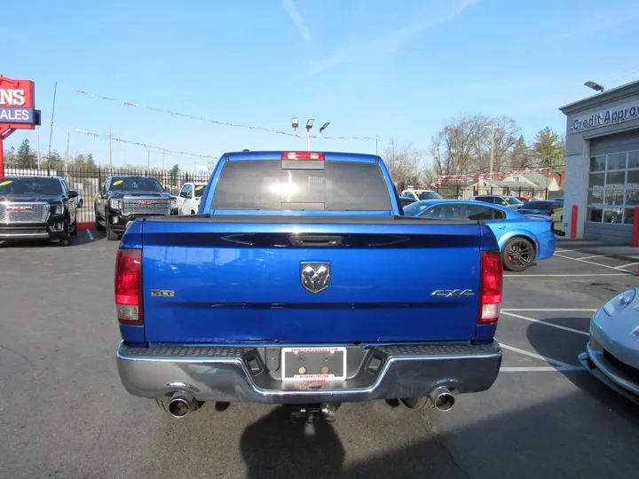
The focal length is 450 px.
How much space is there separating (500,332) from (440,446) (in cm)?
285

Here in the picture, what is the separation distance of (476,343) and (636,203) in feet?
50.9

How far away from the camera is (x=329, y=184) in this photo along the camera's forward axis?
4.10 m

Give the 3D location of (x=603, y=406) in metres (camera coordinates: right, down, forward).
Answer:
(2.28, 1.35, 3.62)

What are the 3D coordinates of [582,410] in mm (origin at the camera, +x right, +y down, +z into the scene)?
(2077, 1349, 3553)

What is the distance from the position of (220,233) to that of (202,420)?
165 cm

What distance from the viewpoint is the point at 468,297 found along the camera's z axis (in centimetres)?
255

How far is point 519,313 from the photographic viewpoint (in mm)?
6391

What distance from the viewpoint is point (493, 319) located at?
8.66ft

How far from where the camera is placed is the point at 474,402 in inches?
143

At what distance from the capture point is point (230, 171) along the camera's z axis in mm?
4090

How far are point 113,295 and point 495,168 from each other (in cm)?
6912

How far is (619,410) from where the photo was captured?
3568 millimetres

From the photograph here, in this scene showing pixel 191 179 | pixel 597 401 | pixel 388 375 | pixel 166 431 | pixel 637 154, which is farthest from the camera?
pixel 191 179

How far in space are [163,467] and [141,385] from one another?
2.18 ft

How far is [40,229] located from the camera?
11.7 meters

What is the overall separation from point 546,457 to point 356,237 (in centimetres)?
194

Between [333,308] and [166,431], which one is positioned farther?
[166,431]

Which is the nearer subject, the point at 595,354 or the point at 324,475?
the point at 324,475

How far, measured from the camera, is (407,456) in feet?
9.43

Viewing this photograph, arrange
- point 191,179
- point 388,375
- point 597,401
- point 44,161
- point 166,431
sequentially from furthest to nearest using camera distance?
point 44,161, point 191,179, point 597,401, point 166,431, point 388,375

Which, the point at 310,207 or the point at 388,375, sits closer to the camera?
the point at 388,375

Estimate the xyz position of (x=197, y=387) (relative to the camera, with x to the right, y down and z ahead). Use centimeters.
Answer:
(-66, 80, 242)
